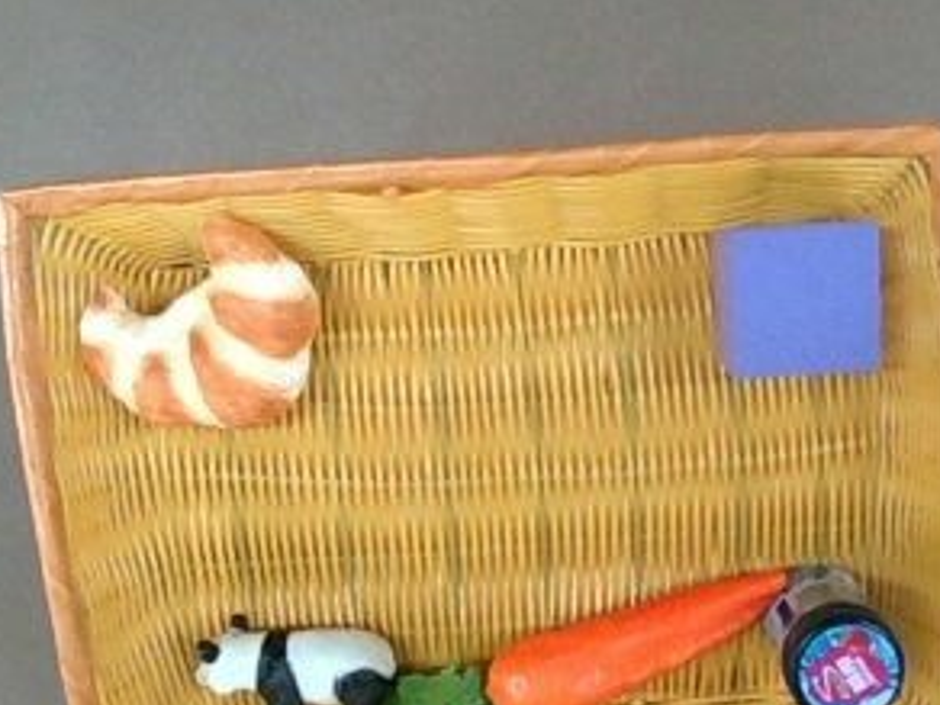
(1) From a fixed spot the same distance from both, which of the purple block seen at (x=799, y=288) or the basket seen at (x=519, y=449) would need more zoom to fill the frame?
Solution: The purple block.
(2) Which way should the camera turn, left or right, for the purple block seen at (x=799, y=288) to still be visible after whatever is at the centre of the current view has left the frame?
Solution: Right.
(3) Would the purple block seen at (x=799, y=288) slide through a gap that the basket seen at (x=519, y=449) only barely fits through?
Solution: Yes.
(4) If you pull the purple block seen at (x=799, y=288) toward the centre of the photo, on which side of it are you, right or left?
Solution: Left.
